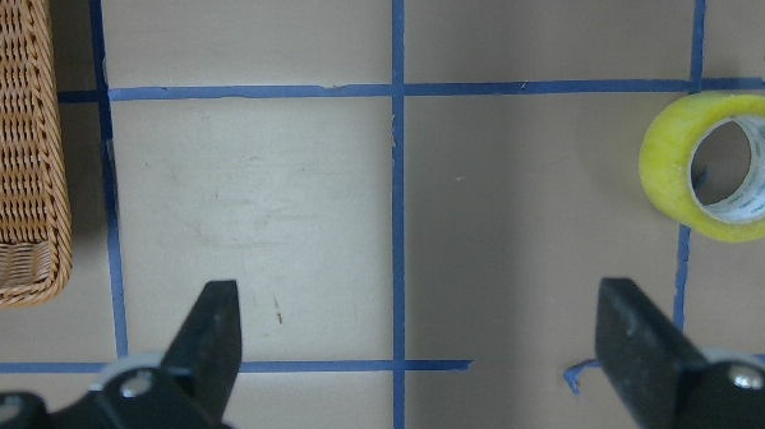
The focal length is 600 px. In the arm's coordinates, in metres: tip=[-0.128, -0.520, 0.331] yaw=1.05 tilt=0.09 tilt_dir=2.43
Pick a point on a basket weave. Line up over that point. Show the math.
Basket weave: at (13, 245)
Going straight down, the gripper lands at: (391, 147)
Error right in the picture ≈ -0.304 m
Error up in the picture ≈ -0.074 m
Picture right, in the arm's axes = (cos(yaw), sin(yaw)) = (cos(1.05), sin(1.05)) = (0.498, 0.867)
Picture up, in the arm's axes = (-sin(yaw), cos(yaw)) = (-0.867, 0.498)
Move = error right · picture right + error up · picture up = -0.304 · (0.498, 0.867) + (-0.074) · (-0.867, 0.498) = (-0.087, -0.300) m
New position = tip + move = (-0.128, -0.520) + (-0.087, -0.300) = (-0.215, -0.820) m
Length of the move = √((-0.087)² + (-0.300)²) = 0.312 m
Lined up before the move (within 0.02 m)? 0.312 ≥ 0.02, so no
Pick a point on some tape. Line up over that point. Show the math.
Tape: at (740, 217)
Going straight down, the gripper lands at: (391, 147)
Error right in the picture ≈ 0.265 m
Error up in the picture ≈ -0.053 m
Picture right, in the arm's axes = (cos(yaw), sin(yaw)) = (cos(1.05), sin(1.05)) = (0.498, 0.867)
Picture up, in the arm's axes = (-sin(yaw), cos(yaw)) = (-0.867, 0.498)
Move = error right · picture right + error up · picture up = 0.265 · (0.498, 0.867) + (-0.053) · (-0.867, 0.498) = (0.178, 0.203) m
New position = tip + move = (-0.128, -0.520) + (0.178, 0.203) = (0.050, -0.317) m
Length of the move = √(0.178² + 0.203²) = 0.270 m
Lined up before the move (within 0.02 m)? 0.270 ≥ 0.02, so no
